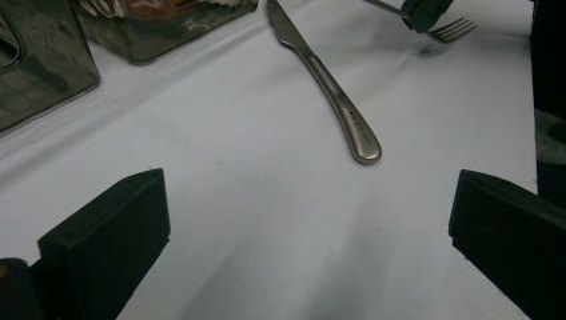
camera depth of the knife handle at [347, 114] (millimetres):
195
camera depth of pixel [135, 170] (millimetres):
149
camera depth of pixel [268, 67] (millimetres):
227
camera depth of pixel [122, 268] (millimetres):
66
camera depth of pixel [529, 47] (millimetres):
321
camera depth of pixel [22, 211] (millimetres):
127
